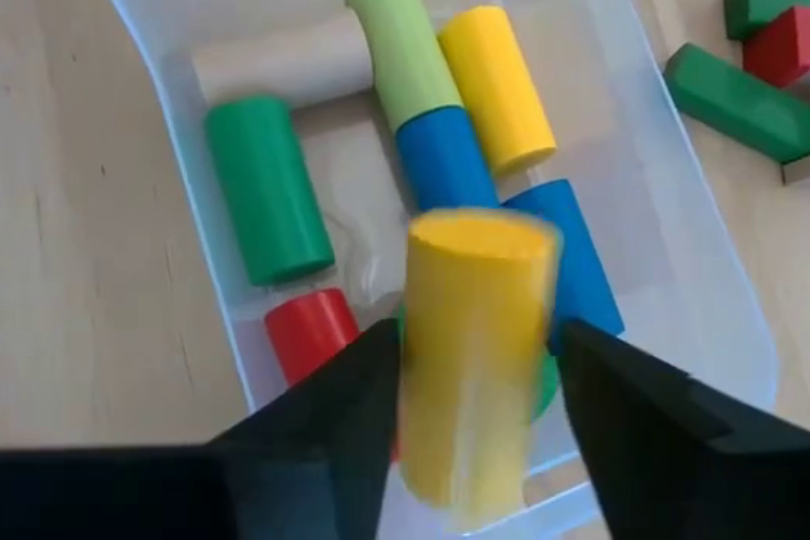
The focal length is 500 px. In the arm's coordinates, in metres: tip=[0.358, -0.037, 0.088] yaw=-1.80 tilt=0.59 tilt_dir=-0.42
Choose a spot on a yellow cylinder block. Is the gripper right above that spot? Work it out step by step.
Yellow cylinder block: at (470, 349)
Where the gripper would land: (479, 347)
Gap right in the image ~ -0.007 m
Gap up in the image ~ -0.002 m
Image right, in the arm's axes = (cos(yaw), sin(yaw)) = (cos(-1.80), sin(-1.80)) = (-0.227, -0.974)
Image up, in the arm's axes = (-sin(yaw), cos(yaw)) = (0.974, -0.227)
Move = gap right * image right + gap up * image up = -0.007 * (-0.227, -0.974) + (-0.002) * (0.974, -0.227) = (0.000, 0.007) m
Target = tip + move = (0.358, -0.037) + (0.000, 0.007) = (0.358, -0.030) m
Distance to move = sqrt(0.000**2 + 0.007**2) = 0.007 m
Lined up (within 0.02 m)? 0.007 < 0.02, so yes
